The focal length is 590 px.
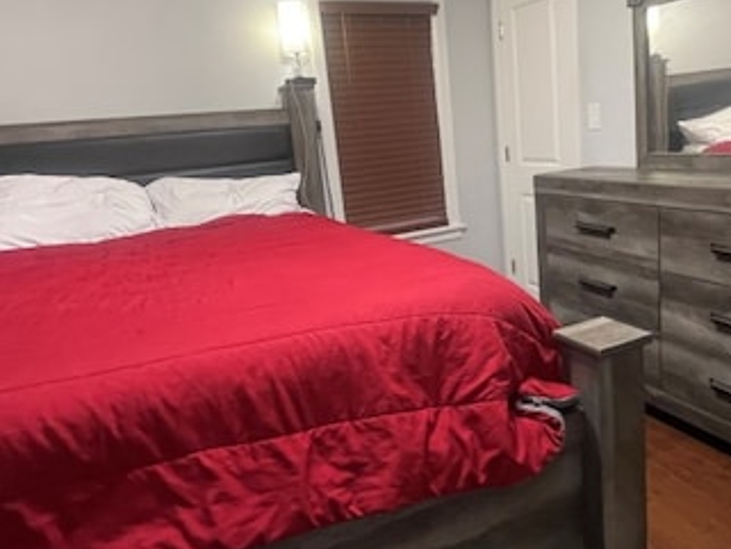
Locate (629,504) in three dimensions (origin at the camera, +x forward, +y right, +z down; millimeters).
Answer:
(1207, 559, 480)

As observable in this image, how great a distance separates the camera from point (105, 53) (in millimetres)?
2898

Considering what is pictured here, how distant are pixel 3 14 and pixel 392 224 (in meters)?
2.07

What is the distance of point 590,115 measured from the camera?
288 centimetres

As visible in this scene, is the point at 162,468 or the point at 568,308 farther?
the point at 568,308

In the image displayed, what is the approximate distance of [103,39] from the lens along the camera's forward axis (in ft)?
9.46

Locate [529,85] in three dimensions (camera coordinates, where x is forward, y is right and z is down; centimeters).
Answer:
(329, 96, -109)

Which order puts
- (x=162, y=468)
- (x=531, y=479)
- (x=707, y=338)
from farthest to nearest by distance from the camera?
(x=707, y=338)
(x=531, y=479)
(x=162, y=468)

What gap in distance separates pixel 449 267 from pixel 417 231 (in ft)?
7.37

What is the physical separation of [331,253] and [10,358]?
78 centimetres

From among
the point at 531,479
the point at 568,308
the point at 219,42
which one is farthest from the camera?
the point at 219,42

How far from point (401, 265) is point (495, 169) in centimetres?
251

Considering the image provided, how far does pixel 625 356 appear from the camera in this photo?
3.72 feet

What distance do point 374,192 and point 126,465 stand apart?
2.68m

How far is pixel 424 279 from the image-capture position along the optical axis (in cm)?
128

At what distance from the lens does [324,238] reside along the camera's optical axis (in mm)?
1938

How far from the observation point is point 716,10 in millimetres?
1920

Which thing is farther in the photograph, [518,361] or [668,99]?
[668,99]

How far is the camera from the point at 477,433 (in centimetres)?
108

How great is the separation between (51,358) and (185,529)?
38cm

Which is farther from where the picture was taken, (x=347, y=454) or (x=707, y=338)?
(x=707, y=338)

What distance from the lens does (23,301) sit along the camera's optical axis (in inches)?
60.6

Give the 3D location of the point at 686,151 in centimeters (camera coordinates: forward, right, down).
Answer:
(210, 123, -47)
